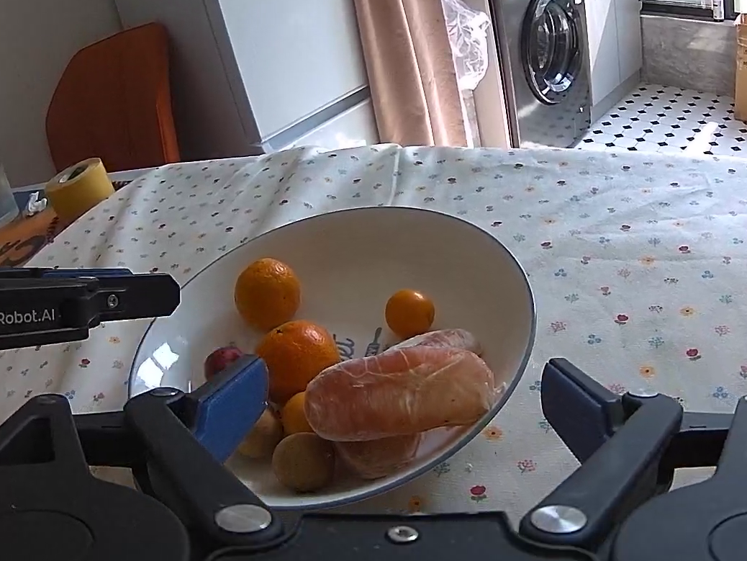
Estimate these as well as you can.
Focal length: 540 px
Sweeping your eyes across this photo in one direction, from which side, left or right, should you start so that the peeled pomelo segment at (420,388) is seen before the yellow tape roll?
right
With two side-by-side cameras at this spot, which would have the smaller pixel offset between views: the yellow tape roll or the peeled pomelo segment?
the yellow tape roll
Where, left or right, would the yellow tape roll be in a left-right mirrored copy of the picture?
right
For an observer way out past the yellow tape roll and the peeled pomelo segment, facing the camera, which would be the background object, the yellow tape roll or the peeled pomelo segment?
the peeled pomelo segment
